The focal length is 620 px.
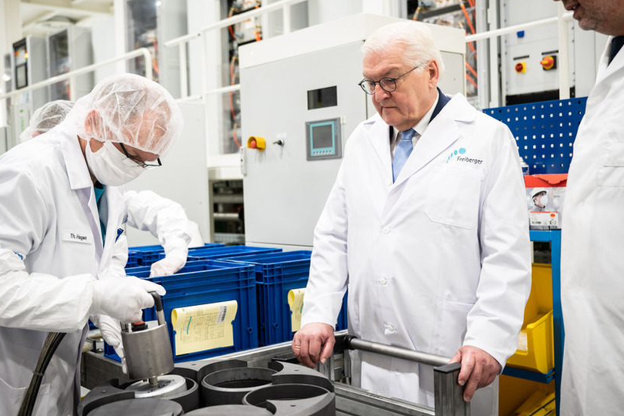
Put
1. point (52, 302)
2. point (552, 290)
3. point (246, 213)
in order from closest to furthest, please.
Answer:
point (52, 302), point (552, 290), point (246, 213)

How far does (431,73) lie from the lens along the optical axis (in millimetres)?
1648

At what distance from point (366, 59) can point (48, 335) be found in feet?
3.35

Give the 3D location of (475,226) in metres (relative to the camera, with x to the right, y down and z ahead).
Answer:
(0.40, 0.04, 1.51)

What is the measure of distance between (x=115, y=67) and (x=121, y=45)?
67.6 inches

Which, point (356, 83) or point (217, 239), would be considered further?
point (217, 239)

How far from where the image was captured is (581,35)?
409 cm

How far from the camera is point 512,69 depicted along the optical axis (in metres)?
4.52

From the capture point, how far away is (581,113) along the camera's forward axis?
2.04 metres

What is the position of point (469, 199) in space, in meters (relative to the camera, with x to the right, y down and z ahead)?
(0.39, -0.02, 1.50)

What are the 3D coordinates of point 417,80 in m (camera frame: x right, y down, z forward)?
(0.28, -0.33, 1.60)

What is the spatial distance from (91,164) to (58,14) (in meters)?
10.5

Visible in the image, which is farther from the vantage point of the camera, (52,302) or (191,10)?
(191,10)

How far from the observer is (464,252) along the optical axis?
1513 millimetres

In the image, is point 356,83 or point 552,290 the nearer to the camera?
point 552,290

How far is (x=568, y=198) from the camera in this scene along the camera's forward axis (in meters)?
1.37

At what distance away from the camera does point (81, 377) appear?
1.94 metres

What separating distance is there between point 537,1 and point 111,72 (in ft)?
20.2

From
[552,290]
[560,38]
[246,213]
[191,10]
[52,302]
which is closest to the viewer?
[52,302]

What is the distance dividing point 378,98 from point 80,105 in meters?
0.77

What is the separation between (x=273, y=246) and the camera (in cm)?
305

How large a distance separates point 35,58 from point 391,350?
7.82 metres

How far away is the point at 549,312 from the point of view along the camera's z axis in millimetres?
1908
